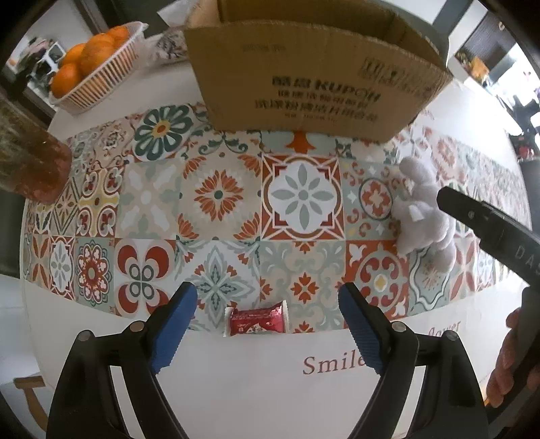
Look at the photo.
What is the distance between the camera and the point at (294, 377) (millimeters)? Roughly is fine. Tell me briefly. Its depth is about 192 mm.
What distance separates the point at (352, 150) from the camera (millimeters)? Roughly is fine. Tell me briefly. I'd estimate 233 mm.
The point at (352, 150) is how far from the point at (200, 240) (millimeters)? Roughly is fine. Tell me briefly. Roughly 211 mm in a straight line.
